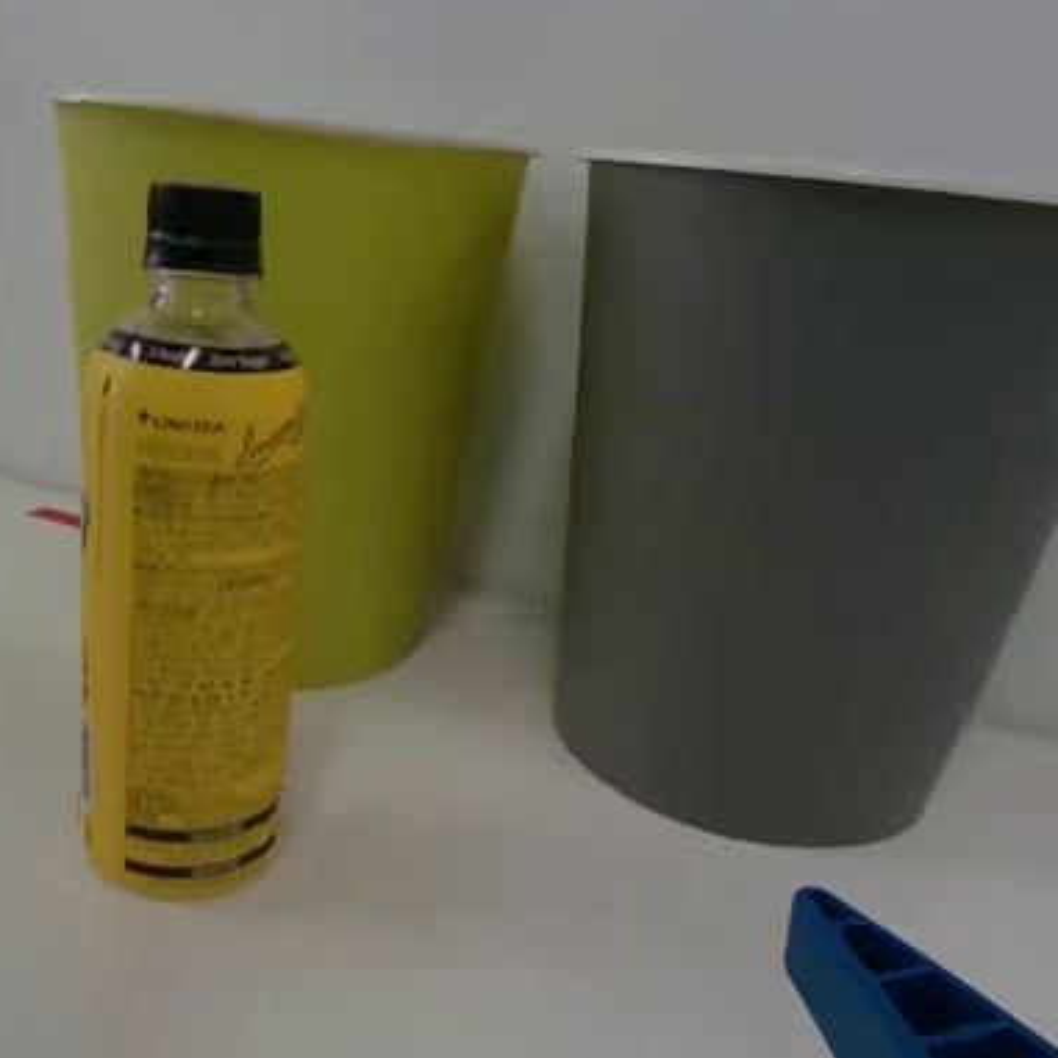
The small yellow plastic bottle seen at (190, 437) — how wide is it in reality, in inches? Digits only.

2.3

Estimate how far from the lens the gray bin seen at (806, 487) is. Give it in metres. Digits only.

0.342

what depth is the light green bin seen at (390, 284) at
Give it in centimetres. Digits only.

40.6

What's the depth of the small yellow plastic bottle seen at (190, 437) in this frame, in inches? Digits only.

10.9

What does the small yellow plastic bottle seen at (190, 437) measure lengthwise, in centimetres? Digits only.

20.3

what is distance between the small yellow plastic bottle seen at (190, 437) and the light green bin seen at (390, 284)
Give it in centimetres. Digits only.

15.9

